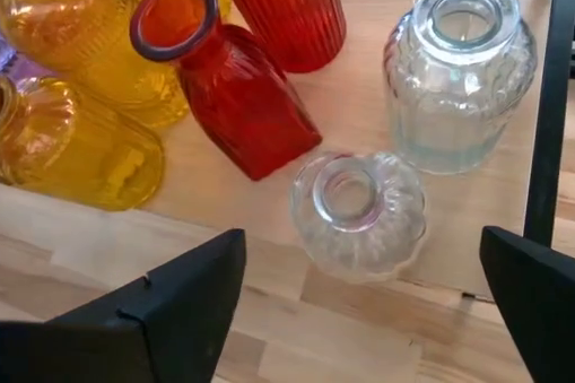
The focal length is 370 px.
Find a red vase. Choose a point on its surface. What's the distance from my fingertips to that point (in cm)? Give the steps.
Where the fingertips would meet: at (366, 243), depth ≈ 10.9 cm
Red vase: at (245, 104), depth ≈ 17.2 cm
Ahead = object depth - fingertip depth = 17.2 - 10.9 = 6.3 cm
Right of the fingertips ≈ -5.1 cm
Down from the fingertips ≈ -5.4 cm
Total distance = √(ahead² + right² + down²) = √(6.3² + (-5.1)² + (-5.4)²) = 9.7 cm
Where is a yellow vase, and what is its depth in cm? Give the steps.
Pixel: (54, 145)
Edges: (46, 193), (73, 87)
Span in the image = √((73 - 46)² + (193 - 87)²) = 109 px
Real span ≈ 5.7 cm
Distance from the camera = focal length · real span / span in the image = 370 · 5.7 / 109 = 19.3 cm
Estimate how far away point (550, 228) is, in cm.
16.1
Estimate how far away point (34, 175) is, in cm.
17.8
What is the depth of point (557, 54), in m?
0.18
